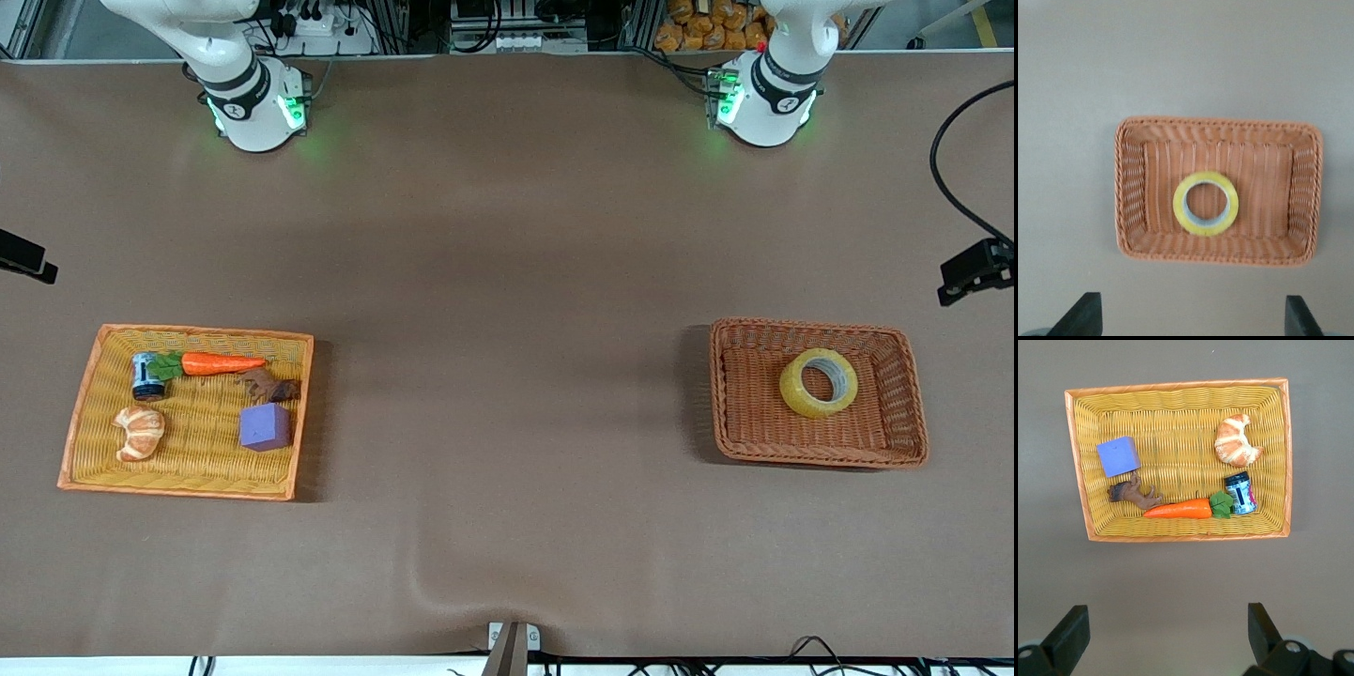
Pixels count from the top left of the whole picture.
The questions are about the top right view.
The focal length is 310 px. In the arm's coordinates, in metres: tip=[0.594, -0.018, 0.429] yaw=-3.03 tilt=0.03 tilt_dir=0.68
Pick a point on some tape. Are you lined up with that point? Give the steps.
Tape: at (1182, 207)
Where the gripper would land: (1214, 203)
Gap right in the image ~ -0.055 m
Gap up in the image ~ -0.002 m
Image right, in the arm's axes = (cos(yaw), sin(yaw)) = (cos(-3.03), sin(-3.03)) = (-0.994, -0.111)
Image up, in the arm's axes = (-sin(yaw), cos(yaw)) = (0.111, -0.994)
Move = gap right * image right + gap up * image up = -0.055 * (-0.994, -0.111) + (-0.002) * (0.111, -0.994) = (0.054, 0.008) m
Goal = tip + move = (0.594, -0.018) + (0.054, 0.008) = (0.648, -0.010) m
Distance to move = sqrt(0.054**2 + 0.008**2) = 0.055 m
Lined up (within 0.02 m)? 0.055 >= 0.02, so no
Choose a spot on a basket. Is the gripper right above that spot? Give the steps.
Basket: at (1216, 124)
Where the gripper would land: (1214, 203)
Gap right in the image ~ 0.008 m
Gap up in the image ~ 0.139 m
Image right, in the arm's axes = (cos(yaw), sin(yaw)) = (cos(-3.03), sin(-3.03)) = (-0.994, -0.111)
Image up, in the arm's axes = (-sin(yaw), cos(yaw)) = (0.111, -0.994)
Move = gap right * image right + gap up * image up = 0.008 * (-0.994, -0.111) + 0.139 * (0.111, -0.994) = (0.007, -0.139) m
Goal = tip + move = (0.594, -0.018) + (0.007, -0.139) = (0.601, -0.157) m
Distance to move = sqrt(0.007**2 + (-0.139)**2) = 0.139 m
Lined up (within 0.02 m)? 0.139 >= 0.02, so no
